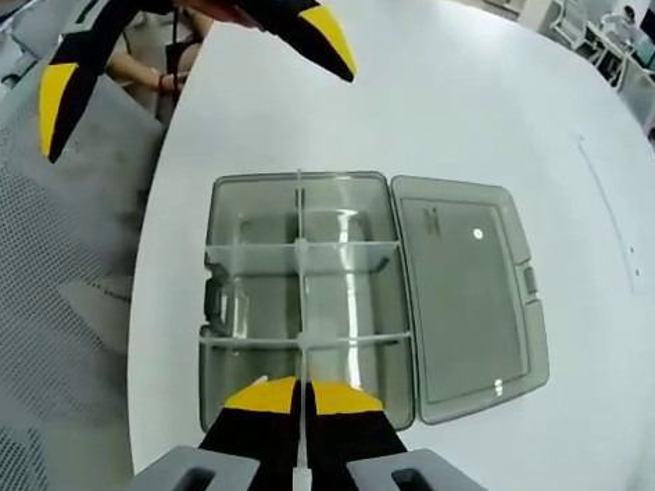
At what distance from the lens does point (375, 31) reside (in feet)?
1.206

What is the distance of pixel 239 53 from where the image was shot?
324 mm

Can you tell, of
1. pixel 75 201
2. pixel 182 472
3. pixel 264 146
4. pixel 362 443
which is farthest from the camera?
pixel 264 146

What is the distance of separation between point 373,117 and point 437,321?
0.682ft

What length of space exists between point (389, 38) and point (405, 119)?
201 mm

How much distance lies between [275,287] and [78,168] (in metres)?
0.196

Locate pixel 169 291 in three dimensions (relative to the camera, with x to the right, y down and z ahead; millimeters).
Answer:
(-118, 35, 197)

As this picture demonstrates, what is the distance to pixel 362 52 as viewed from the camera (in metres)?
0.335

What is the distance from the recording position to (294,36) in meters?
0.131

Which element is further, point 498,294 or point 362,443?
point 498,294

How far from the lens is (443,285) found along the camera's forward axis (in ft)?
0.607

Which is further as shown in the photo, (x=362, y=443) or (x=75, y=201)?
(x=75, y=201)

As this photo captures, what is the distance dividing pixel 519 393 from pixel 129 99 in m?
0.412

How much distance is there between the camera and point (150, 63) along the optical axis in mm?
603

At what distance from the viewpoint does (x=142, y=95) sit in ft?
2.044

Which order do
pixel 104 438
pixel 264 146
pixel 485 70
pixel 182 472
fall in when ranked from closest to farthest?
1. pixel 182 472
2. pixel 104 438
3. pixel 264 146
4. pixel 485 70

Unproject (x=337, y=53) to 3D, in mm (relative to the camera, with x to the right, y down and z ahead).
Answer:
(7, -101, 131)

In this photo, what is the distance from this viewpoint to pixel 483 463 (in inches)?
6.17

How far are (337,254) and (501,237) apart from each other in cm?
13.6

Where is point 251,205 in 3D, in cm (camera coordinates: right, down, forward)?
(-5.6, -3.0, 21.3)

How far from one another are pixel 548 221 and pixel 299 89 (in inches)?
12.04

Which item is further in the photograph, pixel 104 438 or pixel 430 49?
pixel 430 49

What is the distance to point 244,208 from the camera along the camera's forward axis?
0.700 ft
